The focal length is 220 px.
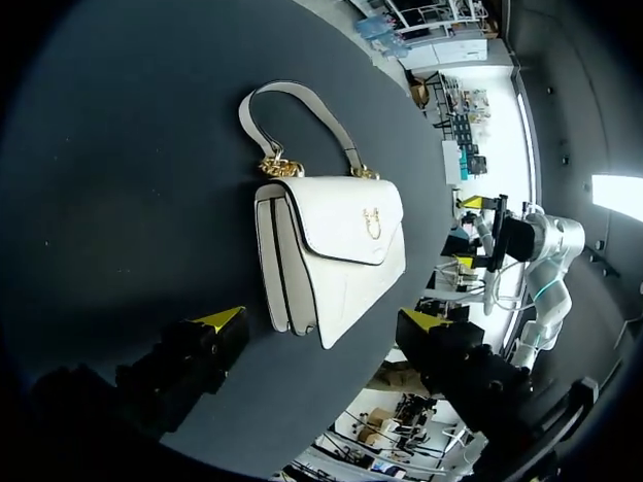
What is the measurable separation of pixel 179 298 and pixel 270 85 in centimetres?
19.7

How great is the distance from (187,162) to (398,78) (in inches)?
175.12

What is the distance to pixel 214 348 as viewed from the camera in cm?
6.8

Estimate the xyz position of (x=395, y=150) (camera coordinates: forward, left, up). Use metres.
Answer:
(0.430, -0.162, 0.197)

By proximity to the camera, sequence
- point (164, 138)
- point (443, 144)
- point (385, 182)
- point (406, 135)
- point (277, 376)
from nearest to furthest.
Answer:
point (164, 138)
point (277, 376)
point (385, 182)
point (406, 135)
point (443, 144)

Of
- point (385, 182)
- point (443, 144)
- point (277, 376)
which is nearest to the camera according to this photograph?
point (277, 376)

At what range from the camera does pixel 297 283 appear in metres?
0.168

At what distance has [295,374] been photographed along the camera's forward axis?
223 mm

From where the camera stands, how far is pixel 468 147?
12.512ft

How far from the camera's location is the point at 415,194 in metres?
0.566

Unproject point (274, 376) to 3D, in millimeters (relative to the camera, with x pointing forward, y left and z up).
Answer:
(199, 50, -146)

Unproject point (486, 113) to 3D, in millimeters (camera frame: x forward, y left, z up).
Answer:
(3388, -3948, 3004)

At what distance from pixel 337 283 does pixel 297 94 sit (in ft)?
0.653

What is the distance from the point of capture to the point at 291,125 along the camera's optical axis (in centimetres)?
19.9

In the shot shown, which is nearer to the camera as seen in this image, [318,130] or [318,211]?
[318,211]

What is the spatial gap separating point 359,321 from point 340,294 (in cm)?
18.1

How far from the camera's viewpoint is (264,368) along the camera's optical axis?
18.8cm

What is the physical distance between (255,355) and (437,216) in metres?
0.945

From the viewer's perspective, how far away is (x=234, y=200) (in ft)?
0.526

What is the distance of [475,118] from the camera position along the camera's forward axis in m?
3.601

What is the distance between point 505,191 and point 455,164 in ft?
13.968

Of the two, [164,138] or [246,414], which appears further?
[246,414]

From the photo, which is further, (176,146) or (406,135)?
(406,135)
